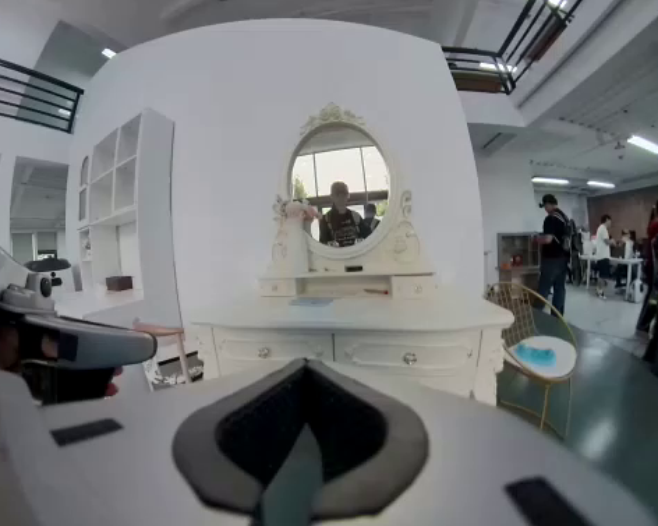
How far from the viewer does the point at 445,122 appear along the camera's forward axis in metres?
0.81

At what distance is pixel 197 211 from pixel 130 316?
0.67 m

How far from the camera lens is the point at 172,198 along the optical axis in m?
1.08

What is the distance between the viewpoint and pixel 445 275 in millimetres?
860

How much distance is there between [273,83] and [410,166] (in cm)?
84.3

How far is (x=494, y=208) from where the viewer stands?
297.6cm

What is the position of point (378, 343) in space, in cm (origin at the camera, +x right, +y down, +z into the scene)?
(13.0, 21.1, 52.6)

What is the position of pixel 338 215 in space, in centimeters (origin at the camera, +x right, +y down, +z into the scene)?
(4.2, -21.5, 94.0)

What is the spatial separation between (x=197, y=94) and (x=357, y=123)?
1.09 m

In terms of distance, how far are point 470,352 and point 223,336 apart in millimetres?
712

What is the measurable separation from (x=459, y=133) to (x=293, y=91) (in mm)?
835

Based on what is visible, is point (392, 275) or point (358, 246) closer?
point (392, 275)

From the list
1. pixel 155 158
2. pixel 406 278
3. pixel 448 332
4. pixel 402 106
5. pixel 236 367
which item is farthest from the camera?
pixel 155 158

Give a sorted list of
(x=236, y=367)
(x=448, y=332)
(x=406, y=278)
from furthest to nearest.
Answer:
(x=406, y=278) → (x=236, y=367) → (x=448, y=332)

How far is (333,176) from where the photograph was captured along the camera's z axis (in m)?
0.93

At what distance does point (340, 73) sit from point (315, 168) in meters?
0.52

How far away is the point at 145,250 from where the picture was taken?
0.91m

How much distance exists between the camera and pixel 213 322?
22.75 inches

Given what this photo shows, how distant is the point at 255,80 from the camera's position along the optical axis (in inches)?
35.85

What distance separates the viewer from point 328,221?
37.39 inches

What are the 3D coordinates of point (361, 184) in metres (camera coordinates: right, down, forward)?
(0.149, -0.350, 0.908)

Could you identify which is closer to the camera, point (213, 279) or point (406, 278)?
point (406, 278)

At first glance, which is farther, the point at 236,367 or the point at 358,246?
the point at 358,246
